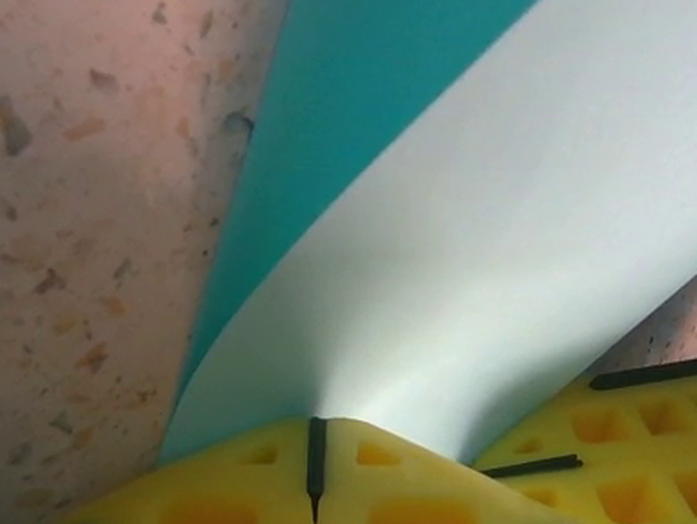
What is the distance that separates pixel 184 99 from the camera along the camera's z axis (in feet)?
0.20

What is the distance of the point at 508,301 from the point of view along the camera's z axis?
0.12m

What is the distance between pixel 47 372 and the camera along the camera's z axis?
0.06 metres

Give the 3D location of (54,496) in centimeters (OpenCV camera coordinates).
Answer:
(-3.0, 2.3, 7.0)

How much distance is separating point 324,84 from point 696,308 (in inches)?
6.76

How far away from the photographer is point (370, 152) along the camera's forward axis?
0.08 meters

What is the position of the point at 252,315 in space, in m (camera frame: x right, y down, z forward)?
(-0.011, 0.006, 0.079)

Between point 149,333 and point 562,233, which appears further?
point 562,233

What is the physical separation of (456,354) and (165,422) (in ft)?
0.17

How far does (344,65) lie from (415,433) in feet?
0.22

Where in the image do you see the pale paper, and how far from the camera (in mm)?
(576,129), 107 mm

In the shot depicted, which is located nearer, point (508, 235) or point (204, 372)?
point (204, 372)

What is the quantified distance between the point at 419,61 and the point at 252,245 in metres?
0.03

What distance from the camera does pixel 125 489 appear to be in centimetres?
7.2

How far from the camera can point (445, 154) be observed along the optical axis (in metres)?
0.09

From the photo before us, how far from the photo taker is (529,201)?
10.8 centimetres

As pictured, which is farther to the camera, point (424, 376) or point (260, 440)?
point (424, 376)

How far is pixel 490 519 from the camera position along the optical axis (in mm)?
68
